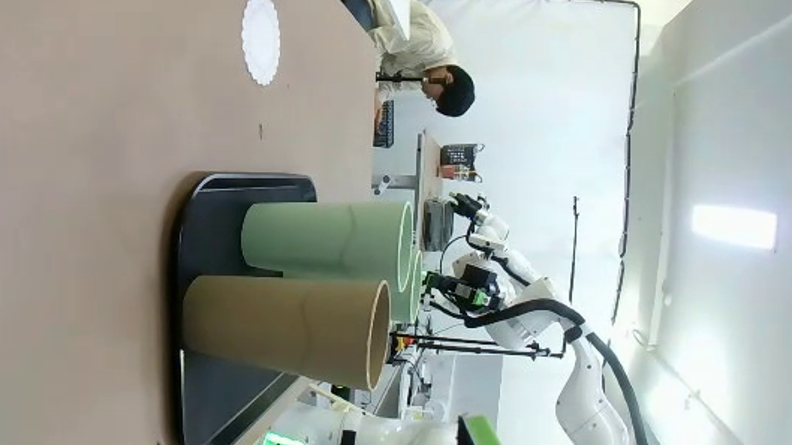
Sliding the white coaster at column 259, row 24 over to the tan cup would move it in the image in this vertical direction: down.
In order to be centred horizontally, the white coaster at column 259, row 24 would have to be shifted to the right.
